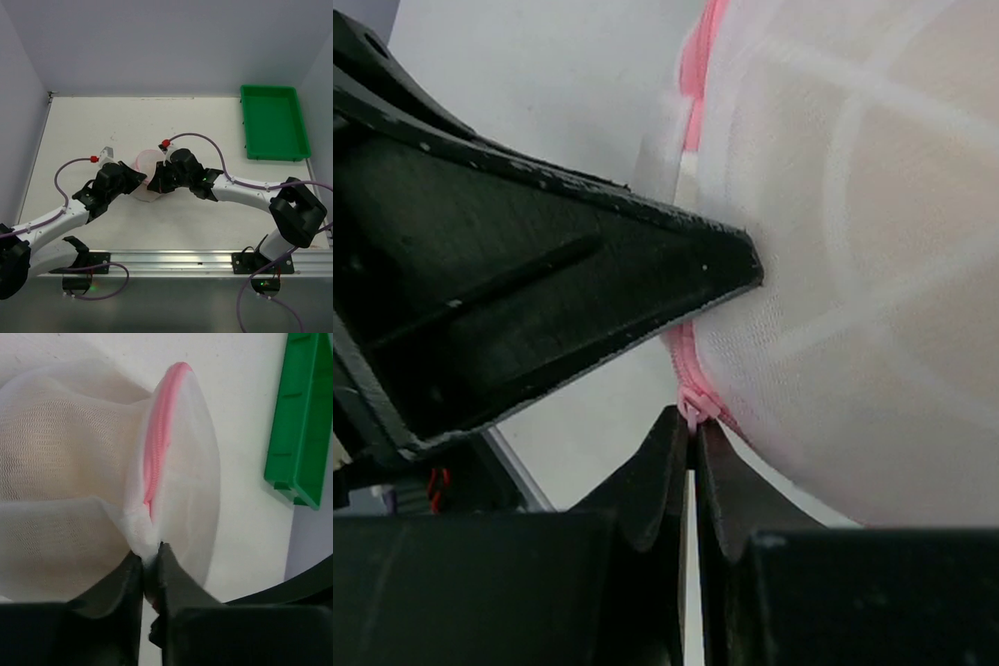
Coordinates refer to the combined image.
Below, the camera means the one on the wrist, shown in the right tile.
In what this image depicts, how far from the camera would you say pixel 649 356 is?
1.001 feet

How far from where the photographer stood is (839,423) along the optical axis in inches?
5.45

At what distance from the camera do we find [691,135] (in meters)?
0.133

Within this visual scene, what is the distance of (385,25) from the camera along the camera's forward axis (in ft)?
1.659

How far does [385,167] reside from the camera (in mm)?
114

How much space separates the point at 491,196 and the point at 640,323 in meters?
0.038

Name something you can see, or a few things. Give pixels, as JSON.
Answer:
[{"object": "beige shade", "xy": [982, 295]}]

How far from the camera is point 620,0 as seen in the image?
0.316 m

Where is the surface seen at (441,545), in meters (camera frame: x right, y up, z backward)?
(-0.013, -0.012, -0.034)

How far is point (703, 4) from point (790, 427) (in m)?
0.229

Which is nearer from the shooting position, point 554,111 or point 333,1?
point 554,111

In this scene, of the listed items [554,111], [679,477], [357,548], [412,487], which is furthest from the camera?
[412,487]

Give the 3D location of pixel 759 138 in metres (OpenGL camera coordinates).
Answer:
(0.020, 0.042, -0.127)

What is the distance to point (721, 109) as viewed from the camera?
0.129 metres

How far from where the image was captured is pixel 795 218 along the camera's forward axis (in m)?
0.128

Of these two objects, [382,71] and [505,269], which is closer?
[505,269]

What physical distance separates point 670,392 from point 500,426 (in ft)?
0.492

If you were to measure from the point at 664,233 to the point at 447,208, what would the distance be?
0.139 feet
